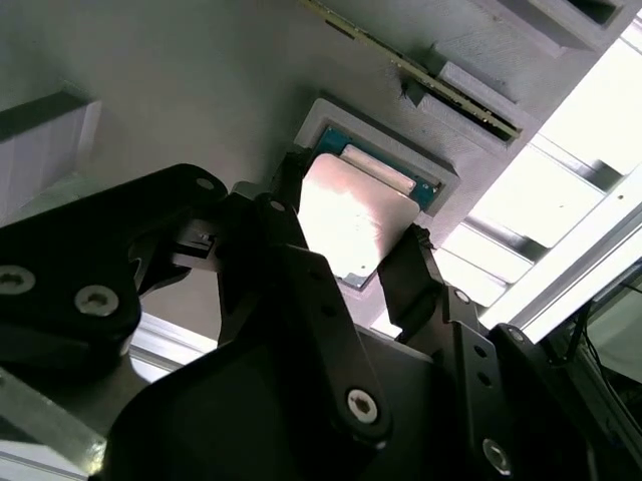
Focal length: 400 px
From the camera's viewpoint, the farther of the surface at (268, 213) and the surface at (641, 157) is the surface at (641, 157).
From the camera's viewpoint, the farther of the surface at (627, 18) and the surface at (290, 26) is the surface at (290, 26).
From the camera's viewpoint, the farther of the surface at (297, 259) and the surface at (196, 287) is the surface at (196, 287).
